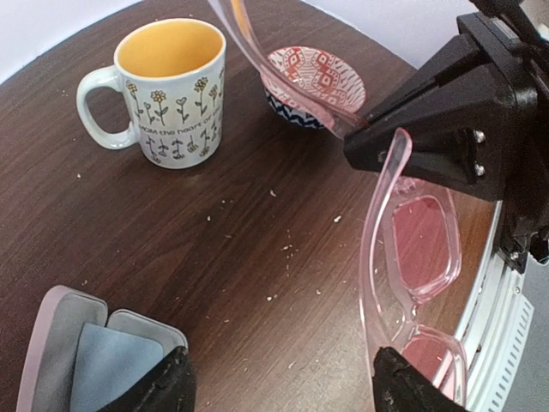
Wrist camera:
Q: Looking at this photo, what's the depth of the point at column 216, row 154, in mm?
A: 289
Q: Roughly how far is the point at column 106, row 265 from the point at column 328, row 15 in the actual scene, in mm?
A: 560
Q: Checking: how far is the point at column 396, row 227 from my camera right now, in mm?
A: 149
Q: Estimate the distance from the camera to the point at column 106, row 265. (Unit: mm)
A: 223
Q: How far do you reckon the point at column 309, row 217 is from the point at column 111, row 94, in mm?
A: 287
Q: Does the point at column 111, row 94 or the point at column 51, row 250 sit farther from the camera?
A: point at column 111, row 94
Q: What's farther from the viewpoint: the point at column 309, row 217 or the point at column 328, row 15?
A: point at column 328, row 15
